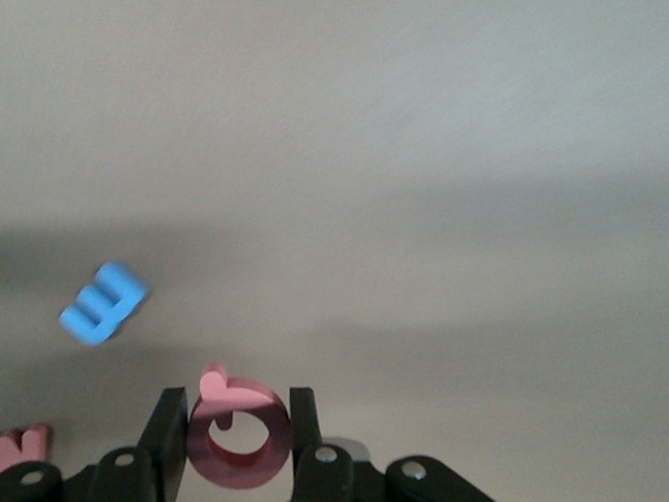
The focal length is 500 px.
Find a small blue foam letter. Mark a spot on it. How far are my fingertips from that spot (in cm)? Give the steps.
Where the fingertips would meet: pixel (237, 411), depth: about 16.4 cm
Small blue foam letter: pixel (107, 301), depth: about 23.4 cm
Forward = object depth - fingertip depth = 23.4 - 16.4 = 7.0 cm
Right of the fingertips: about -6.5 cm
Down from the fingertips: about -2.6 cm
Distance = sqrt(forward^2 + right^2 + down^2) = sqrt(7.0^2 + (-6.5)^2 + (-2.6)^2) = 9.9 cm
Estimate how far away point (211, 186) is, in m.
0.236
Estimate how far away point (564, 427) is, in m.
0.247
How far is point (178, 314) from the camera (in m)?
0.242
